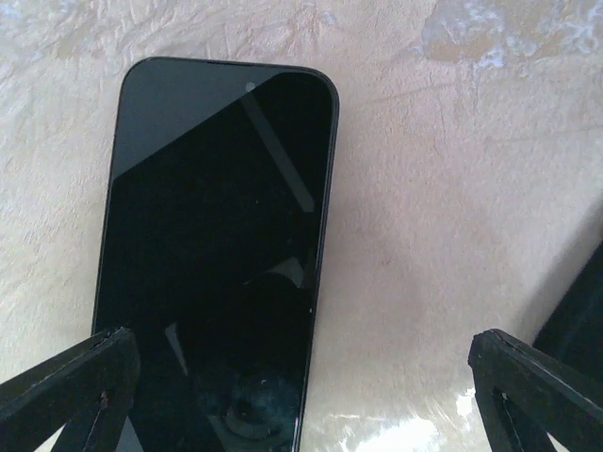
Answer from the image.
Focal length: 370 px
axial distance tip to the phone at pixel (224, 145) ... 1.7 inches
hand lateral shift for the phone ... 1.0 inches to the left
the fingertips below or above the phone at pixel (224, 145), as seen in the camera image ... below
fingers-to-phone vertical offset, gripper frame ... 1.7 inches up
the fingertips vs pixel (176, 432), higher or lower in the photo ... higher
